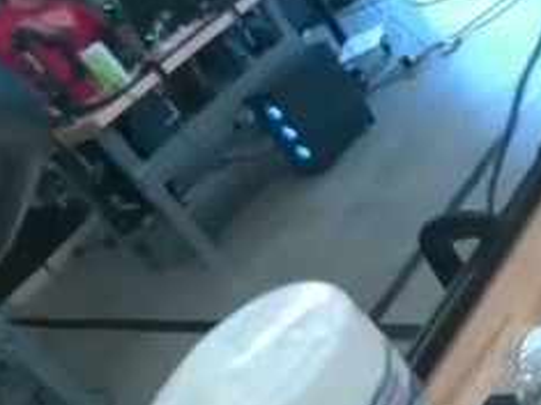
ok so the spot at pixel [509, 88] and the spot at pixel [171, 249], which one is further away from the camera in this shot
The spot at pixel [171, 249]
Depth estimate for the spot at pixel [512, 5], please. Roughly is fine.
4.1 m
Find the distance between the spot at pixel [424, 86] and the spot at pixel [509, 88]. Roughly is fine.
0.8 m
